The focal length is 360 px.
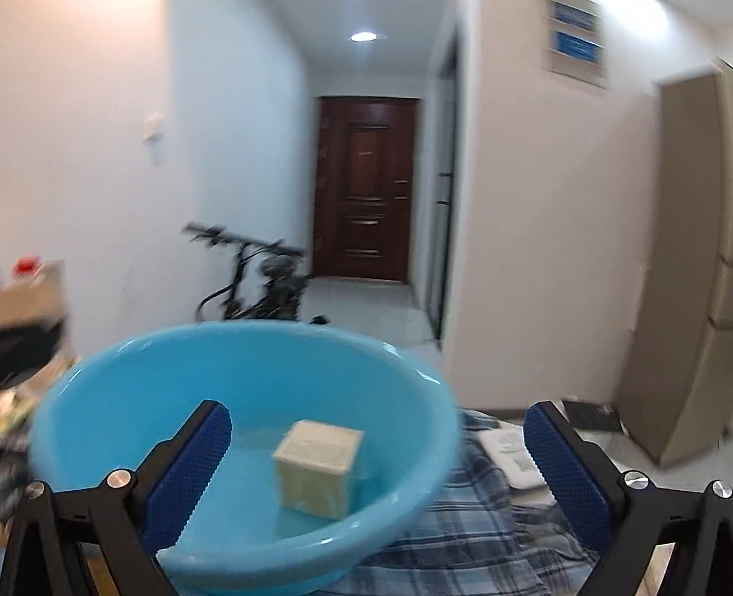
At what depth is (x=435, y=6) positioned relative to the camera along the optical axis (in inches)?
70.70

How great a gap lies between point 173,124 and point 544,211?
5.204 feet

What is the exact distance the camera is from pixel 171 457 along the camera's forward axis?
0.249ft

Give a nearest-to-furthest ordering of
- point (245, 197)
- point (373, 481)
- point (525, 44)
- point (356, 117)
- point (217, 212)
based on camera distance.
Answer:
point (373, 481) → point (525, 44) → point (217, 212) → point (245, 197) → point (356, 117)

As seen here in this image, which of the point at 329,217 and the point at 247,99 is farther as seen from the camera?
the point at 329,217

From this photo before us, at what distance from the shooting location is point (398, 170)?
3701mm

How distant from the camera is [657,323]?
1195mm

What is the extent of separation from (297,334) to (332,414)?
0.088 meters

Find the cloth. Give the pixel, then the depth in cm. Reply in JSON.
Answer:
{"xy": [435, 563], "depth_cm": 20.2}

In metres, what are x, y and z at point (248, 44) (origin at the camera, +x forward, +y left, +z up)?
(1.676, 0.732, 1.542)

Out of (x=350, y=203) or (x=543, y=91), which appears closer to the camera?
(x=543, y=91)

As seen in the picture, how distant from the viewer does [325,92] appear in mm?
3473

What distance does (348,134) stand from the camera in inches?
143.13

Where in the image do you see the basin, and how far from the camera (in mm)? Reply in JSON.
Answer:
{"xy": [106, 419], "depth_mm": 222}

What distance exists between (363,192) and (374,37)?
1.724 metres

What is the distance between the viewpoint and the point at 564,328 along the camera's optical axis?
139.8cm

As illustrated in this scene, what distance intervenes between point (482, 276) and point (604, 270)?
59.0 centimetres

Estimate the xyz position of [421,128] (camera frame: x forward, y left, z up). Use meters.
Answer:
(3.481, -0.583, 1.820)

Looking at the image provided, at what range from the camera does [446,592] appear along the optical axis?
17.8 cm
